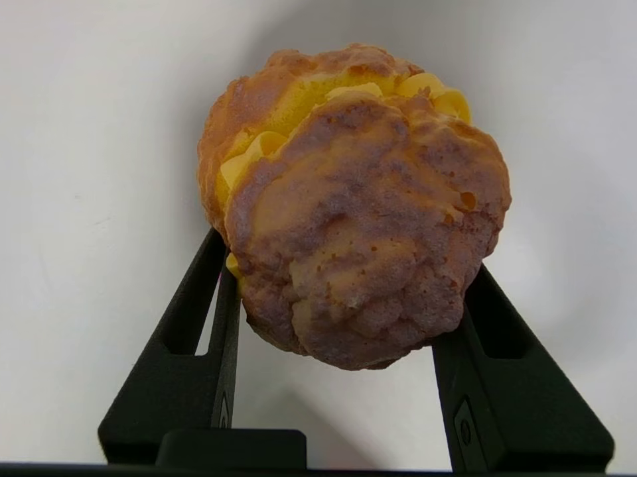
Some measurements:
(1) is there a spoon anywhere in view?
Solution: No, there's no spoon in view.
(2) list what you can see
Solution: cream puff, black gripper fingers, white surface
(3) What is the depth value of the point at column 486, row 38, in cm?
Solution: 17.3
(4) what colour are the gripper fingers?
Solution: The gripper fingers are black.
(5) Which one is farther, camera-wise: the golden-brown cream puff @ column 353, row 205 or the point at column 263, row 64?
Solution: point at column 263, row 64
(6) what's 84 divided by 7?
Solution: 84 divided by 7 is 12.
